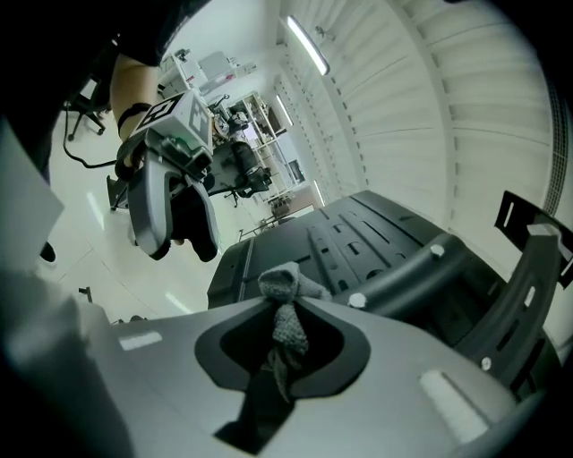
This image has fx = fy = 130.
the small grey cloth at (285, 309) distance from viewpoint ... 9 centimeters.
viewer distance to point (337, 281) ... 17 centimeters.
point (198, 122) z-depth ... 12 centimeters.
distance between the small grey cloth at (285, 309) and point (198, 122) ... 22 centimeters.
